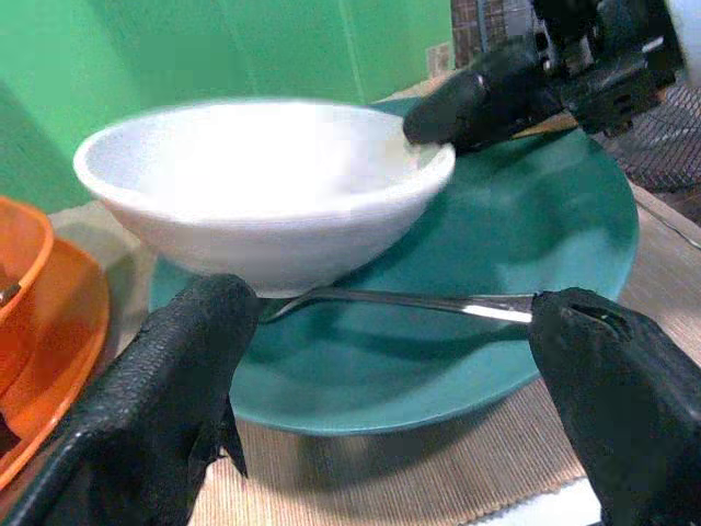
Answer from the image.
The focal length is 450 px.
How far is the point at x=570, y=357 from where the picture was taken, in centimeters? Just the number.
8.2
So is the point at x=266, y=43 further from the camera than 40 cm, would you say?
no
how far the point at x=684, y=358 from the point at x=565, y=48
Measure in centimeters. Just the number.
14.0
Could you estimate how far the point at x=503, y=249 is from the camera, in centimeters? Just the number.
19.1
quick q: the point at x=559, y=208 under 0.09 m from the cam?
no
